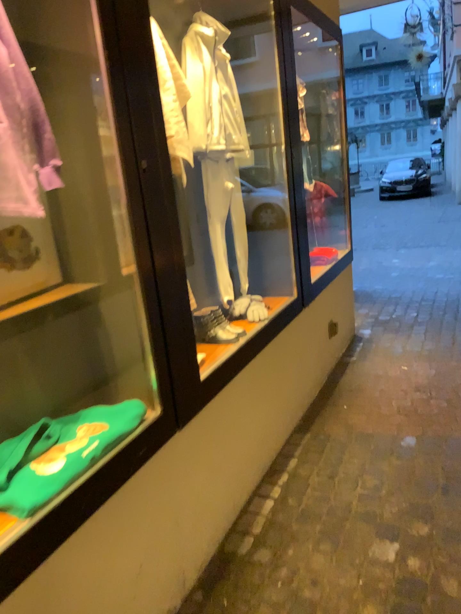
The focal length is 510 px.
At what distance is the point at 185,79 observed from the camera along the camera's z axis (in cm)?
208

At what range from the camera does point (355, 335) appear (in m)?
4.00

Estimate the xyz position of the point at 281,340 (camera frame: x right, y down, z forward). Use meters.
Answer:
(0.25, 0.19, 2.45)

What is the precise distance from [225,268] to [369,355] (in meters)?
1.62

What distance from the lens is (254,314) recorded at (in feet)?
7.67

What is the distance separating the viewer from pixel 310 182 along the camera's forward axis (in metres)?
3.75

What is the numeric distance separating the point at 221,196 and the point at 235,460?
1.17 meters

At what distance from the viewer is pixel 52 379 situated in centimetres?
149

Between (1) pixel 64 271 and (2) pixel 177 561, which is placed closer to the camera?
(1) pixel 64 271

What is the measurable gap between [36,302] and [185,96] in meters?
1.11

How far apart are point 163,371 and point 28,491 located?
505 mm

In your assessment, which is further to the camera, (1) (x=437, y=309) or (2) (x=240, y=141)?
(1) (x=437, y=309)

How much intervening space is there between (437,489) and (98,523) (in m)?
1.40

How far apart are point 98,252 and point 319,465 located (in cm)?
141

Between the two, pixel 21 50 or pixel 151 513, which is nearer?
pixel 21 50

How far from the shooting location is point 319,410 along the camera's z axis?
2877 mm

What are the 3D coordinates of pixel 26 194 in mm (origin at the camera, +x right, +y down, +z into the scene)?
(-518, -271, 1308)

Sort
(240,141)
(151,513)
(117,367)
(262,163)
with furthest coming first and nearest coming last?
(262,163)
(240,141)
(117,367)
(151,513)

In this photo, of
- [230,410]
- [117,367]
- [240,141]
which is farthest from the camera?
[240,141]

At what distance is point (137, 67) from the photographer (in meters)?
1.37

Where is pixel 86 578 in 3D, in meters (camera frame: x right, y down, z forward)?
(-0.35, 0.67, 1.24)

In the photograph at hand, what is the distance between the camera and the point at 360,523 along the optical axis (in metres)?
1.90

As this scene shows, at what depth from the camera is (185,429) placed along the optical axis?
168 cm
